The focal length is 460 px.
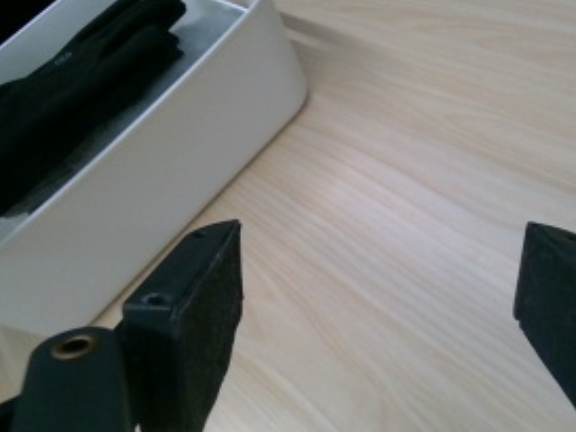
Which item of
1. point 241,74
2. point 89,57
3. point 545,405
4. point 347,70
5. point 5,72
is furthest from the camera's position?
point 5,72

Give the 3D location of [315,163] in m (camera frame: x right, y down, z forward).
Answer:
(0.020, -0.037, 0.319)

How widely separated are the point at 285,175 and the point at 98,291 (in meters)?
0.143

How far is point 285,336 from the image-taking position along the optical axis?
262mm

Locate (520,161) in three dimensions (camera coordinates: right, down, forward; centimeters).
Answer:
(13.6, -3.2, 25.6)

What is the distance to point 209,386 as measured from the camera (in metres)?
0.080

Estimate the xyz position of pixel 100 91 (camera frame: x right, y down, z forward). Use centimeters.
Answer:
(-12.0, -8.0, 30.8)

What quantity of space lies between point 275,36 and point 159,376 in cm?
26.4

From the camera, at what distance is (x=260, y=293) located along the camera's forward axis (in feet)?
0.928

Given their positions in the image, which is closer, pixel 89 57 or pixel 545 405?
pixel 545 405

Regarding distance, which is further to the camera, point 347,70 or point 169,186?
point 347,70

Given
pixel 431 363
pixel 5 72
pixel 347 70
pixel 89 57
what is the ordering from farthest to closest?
pixel 5 72 → pixel 347 70 → pixel 89 57 → pixel 431 363

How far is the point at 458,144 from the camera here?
27.9 centimetres

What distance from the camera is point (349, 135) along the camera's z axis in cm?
32.0

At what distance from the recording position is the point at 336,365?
241 mm

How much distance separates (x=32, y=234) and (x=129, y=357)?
21.3 centimetres

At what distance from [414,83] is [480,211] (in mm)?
117

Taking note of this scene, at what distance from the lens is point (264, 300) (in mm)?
279

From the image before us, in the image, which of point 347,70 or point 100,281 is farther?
point 347,70

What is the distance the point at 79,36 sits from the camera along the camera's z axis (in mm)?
351

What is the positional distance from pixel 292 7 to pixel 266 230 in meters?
0.242

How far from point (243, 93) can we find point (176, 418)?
0.828 ft

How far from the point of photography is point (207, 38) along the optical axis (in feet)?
1.093
